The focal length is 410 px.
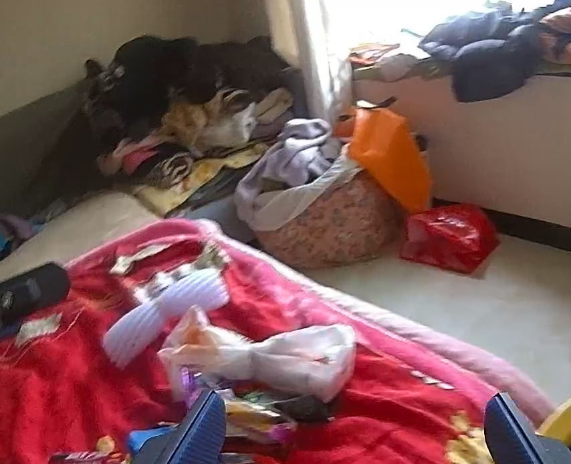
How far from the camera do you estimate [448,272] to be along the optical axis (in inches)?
52.57

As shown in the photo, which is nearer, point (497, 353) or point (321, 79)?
point (497, 353)

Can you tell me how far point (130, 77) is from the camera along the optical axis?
5.377 ft

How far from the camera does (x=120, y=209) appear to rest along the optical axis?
1.318 m

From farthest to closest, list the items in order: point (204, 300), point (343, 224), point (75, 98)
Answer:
1. point (75, 98)
2. point (343, 224)
3. point (204, 300)

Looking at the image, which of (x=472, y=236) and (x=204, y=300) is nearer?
(x=204, y=300)

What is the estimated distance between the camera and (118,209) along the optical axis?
4.340 ft

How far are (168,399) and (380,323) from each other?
218mm

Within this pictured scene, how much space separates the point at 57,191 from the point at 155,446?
215.4 cm

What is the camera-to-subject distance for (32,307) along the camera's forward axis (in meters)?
0.149

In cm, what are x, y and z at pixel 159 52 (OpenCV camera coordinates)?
(-59.3, -82.1, 168.4)

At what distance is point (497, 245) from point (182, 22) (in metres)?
2.232

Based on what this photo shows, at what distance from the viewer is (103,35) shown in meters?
2.078

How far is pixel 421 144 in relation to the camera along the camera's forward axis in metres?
1.621

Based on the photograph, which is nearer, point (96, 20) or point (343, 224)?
point (343, 224)

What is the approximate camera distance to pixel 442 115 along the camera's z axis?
4.930 ft

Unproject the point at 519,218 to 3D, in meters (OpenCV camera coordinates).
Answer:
(0.884, -0.076, 1.388)

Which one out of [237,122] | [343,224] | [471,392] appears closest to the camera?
[471,392]

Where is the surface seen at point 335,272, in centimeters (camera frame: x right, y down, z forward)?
(18.8, 15.1, 152.5)

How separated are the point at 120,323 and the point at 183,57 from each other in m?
1.507

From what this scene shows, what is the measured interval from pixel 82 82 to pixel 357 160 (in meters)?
1.603

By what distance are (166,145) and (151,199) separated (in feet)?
0.845

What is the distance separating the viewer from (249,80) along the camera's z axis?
181.2 centimetres
